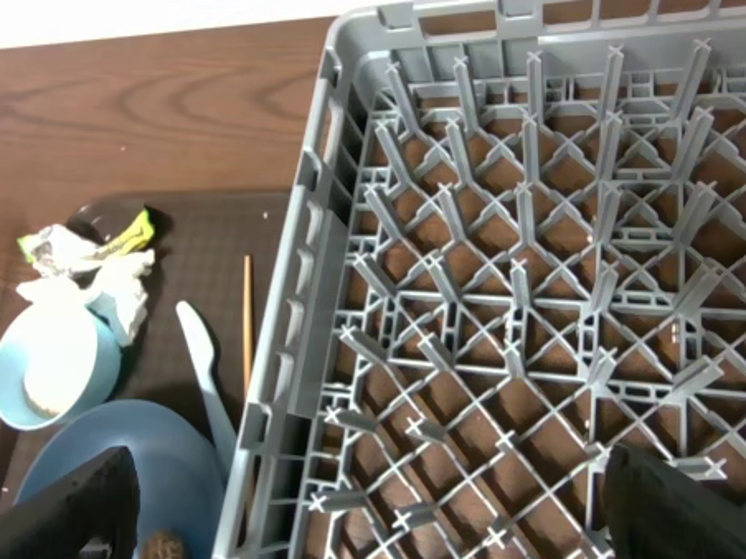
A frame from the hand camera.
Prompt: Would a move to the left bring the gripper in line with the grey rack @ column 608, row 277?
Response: No.

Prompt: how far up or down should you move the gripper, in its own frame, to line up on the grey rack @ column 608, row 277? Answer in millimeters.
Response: down: 54

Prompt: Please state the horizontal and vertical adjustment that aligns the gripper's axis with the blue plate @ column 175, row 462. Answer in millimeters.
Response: left: 169; down: 244

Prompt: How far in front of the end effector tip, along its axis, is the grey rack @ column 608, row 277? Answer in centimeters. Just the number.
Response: 22.6

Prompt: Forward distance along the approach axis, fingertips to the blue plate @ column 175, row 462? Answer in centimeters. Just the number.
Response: 27.7

